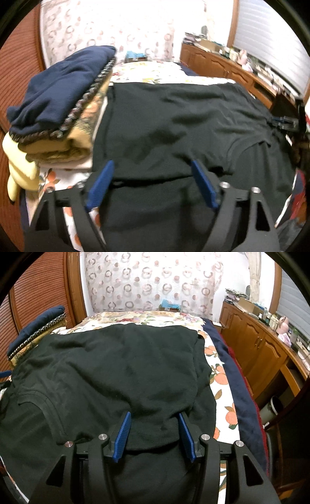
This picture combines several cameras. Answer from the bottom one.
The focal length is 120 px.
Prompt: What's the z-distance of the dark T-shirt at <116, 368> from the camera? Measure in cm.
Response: Approximately 17.0 cm.

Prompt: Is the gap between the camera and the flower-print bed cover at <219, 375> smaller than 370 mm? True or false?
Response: true

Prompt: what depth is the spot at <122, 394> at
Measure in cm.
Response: Around 14.1 cm.

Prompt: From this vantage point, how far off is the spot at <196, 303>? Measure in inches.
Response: The spot at <196, 303> sits about 62.9 in away.

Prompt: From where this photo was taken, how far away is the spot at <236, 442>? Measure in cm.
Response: Around 6.5 cm.

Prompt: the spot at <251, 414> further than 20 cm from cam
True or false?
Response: true

